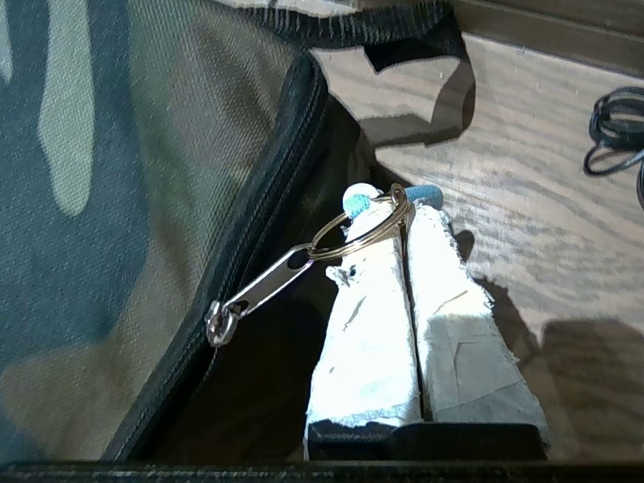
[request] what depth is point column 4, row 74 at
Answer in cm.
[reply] ~15.8 centimetres.
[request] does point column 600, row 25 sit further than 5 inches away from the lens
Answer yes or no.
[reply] Yes.
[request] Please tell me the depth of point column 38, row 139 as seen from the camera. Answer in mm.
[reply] ~150 millimetres.
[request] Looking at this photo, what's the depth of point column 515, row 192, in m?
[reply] ~0.260 metres.
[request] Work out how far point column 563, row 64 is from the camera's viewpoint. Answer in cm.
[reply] ~25.8 centimetres.
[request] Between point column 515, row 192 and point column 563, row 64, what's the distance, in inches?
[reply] ~3.4 inches.
